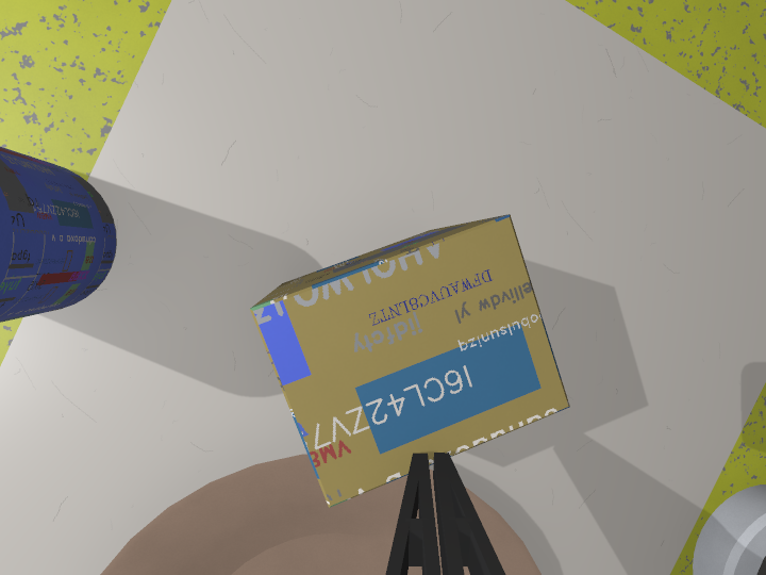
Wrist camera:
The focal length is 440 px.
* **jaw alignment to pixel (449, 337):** Right by 5mm, then up by 33mm.
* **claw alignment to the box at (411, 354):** Left by 6mm, then up by 29mm.
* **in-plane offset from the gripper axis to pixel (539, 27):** Right by 63mm, then up by 118mm.
